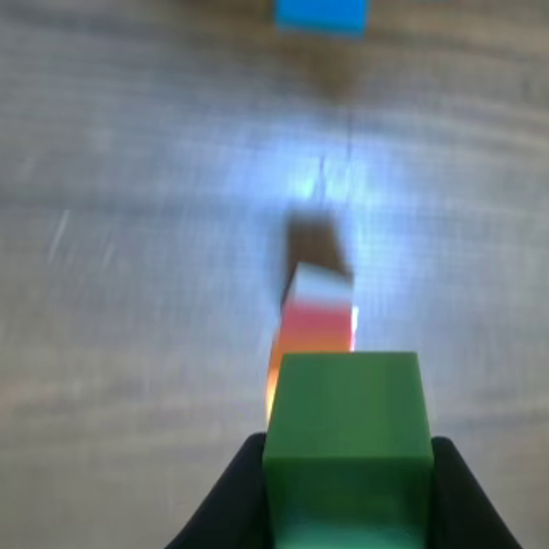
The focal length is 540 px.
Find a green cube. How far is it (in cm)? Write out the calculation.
Location: (349, 440)
Endpoints: (264, 454), (431, 454)
Size in pixels = 431 - 264 = 167 px
Actual size ≈ 2.6 cm
Distance = focal length · actual size / size in pixels = 540 · 2.6 / 167 = 8.4 cm
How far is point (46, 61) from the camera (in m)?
0.18
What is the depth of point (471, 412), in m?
0.27
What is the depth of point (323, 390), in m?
0.09
